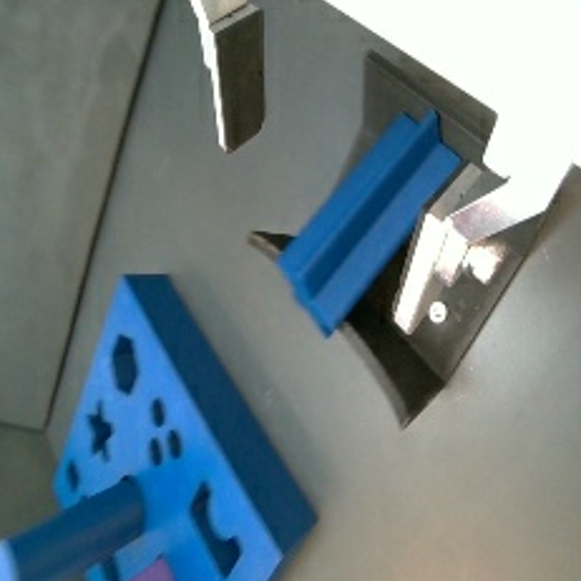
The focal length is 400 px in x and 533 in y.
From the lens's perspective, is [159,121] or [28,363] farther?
[28,363]

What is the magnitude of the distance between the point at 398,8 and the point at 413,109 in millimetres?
159

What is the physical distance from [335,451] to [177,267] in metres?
0.204

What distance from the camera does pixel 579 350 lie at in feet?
0.682

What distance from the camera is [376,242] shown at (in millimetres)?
204

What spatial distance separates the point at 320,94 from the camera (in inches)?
11.56

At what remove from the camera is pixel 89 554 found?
0.307 m

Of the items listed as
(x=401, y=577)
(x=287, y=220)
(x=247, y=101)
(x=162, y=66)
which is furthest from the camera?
(x=162, y=66)

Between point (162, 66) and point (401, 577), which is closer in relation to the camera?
point (401, 577)

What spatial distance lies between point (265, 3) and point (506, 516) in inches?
12.87

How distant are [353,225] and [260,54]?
85 millimetres

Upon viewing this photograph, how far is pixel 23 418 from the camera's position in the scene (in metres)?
0.536

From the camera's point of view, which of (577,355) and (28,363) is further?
(28,363)

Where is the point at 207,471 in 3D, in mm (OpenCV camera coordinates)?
(-63, 104, 300)

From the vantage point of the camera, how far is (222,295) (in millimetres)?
356

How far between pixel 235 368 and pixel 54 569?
6.75 inches

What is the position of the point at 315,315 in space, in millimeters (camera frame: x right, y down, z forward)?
(13, 10, 212)

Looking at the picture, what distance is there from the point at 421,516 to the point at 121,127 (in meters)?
0.399

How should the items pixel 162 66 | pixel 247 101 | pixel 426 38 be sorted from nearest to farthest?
pixel 426 38
pixel 247 101
pixel 162 66

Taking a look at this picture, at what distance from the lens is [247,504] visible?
0.278 metres

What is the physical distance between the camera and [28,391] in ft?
1.713

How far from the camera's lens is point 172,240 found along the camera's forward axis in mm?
393

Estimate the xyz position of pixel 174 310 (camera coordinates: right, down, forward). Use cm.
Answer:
(-10.9, 1.4, 37.0)
